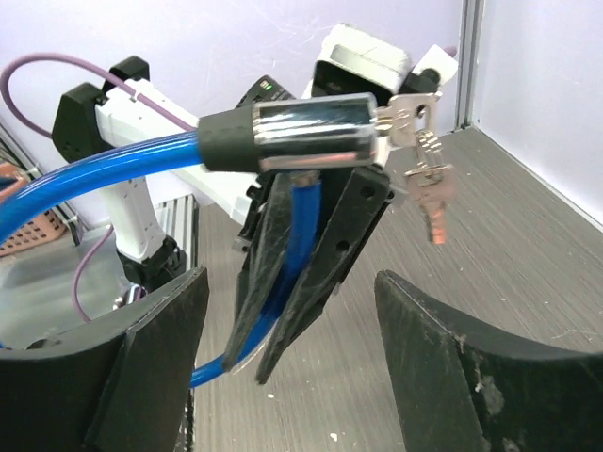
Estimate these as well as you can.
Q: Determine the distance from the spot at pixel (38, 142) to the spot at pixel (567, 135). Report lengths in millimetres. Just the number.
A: 1054
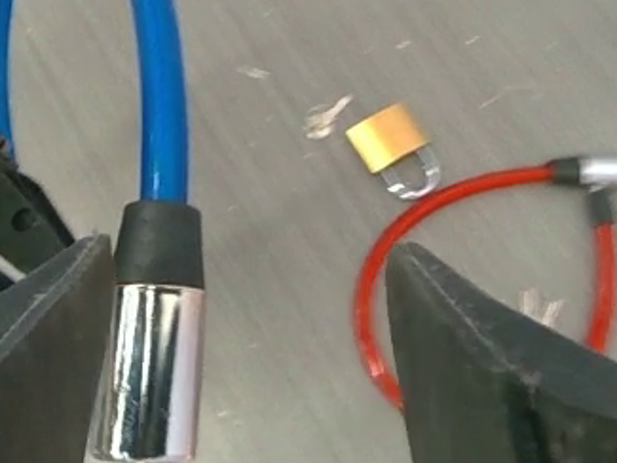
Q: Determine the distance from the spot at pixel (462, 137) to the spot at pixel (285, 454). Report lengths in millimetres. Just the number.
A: 269
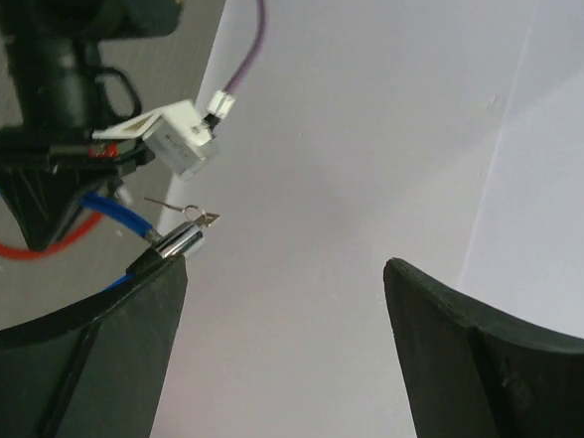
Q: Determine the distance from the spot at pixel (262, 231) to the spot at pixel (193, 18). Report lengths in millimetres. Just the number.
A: 420
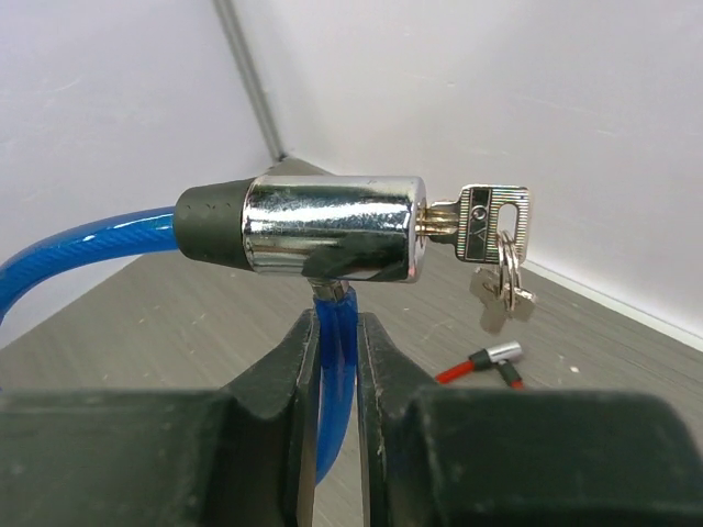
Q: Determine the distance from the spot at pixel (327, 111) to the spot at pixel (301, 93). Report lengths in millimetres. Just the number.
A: 74
